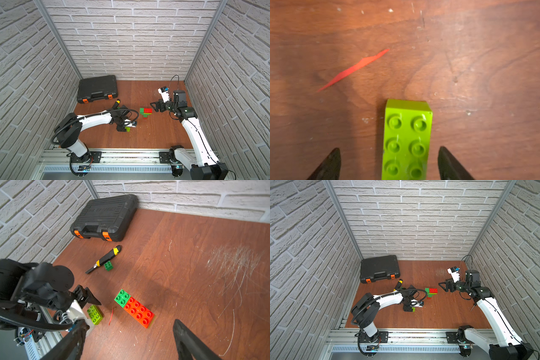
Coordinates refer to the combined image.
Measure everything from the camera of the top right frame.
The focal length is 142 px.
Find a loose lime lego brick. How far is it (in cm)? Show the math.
Pixel: (407, 146)
Endpoints: (383, 146), (429, 149)
Size in pixels = √((429 − 383)² + (149 − 146)²) = 46 px
True size ≈ 3.1 cm
Distance from the camera = focal length × true size / size in pixels = 142 × 3.1 / 46 = 9.6 cm
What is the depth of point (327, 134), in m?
0.126
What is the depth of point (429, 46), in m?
0.109
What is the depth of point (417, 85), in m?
0.114
